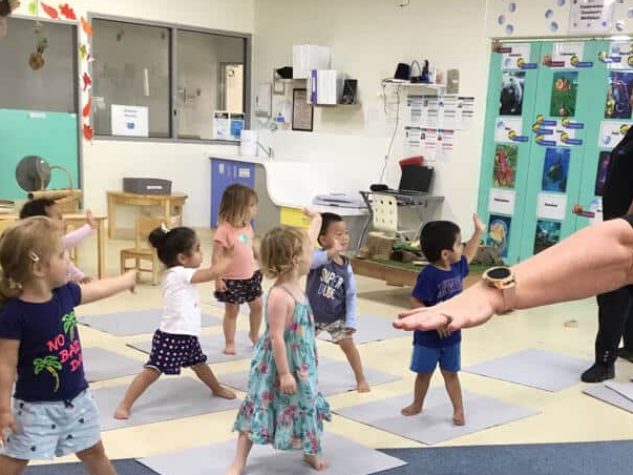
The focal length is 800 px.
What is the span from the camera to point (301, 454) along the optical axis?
3.36 meters

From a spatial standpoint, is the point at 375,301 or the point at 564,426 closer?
the point at 564,426

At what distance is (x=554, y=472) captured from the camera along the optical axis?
3.27 metres

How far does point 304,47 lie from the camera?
928 centimetres

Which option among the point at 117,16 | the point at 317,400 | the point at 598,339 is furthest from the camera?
the point at 117,16

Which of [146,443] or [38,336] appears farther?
[146,443]

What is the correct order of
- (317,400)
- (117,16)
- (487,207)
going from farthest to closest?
(117,16) → (487,207) → (317,400)

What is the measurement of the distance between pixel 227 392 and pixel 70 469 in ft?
3.44

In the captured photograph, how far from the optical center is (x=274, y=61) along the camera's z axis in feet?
33.3

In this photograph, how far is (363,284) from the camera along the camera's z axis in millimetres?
7391

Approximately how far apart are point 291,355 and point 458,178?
5402mm

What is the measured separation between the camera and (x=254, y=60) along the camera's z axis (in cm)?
1046

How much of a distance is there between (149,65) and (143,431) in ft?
23.2

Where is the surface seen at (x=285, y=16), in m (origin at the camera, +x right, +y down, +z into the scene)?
(-0.39, -2.75, 9.97)

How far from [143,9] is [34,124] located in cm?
191

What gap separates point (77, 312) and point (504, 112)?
4387 millimetres

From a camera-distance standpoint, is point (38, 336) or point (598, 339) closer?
point (38, 336)

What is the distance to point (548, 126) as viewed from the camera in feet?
24.2

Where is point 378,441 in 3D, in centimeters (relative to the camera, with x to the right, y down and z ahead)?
(28, 92, 358)

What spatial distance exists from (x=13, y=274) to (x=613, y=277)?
6.24 feet

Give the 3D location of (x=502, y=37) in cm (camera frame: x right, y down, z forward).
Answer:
(180, -193, 760)

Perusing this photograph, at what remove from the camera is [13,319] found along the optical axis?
7.75 feet

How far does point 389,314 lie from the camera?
6133 mm
